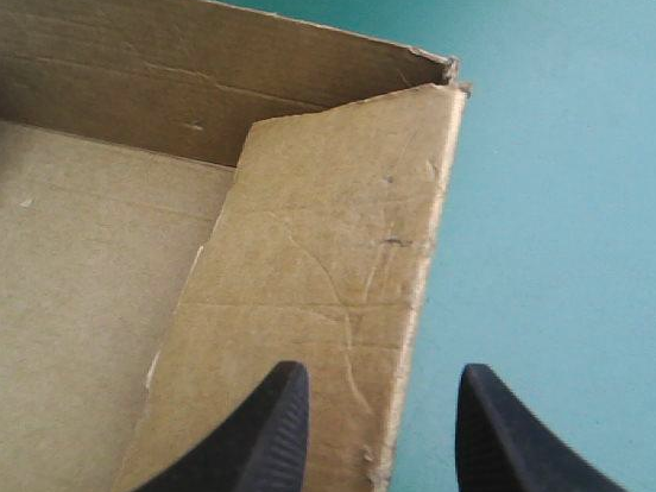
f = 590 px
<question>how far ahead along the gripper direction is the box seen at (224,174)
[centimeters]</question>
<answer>18.0 cm</answer>
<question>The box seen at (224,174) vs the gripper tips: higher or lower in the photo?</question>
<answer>Higher</answer>
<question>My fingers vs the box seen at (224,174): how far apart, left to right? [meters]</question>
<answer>Left: 0.077 m</answer>
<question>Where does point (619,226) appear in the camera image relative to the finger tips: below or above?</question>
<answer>Above</answer>
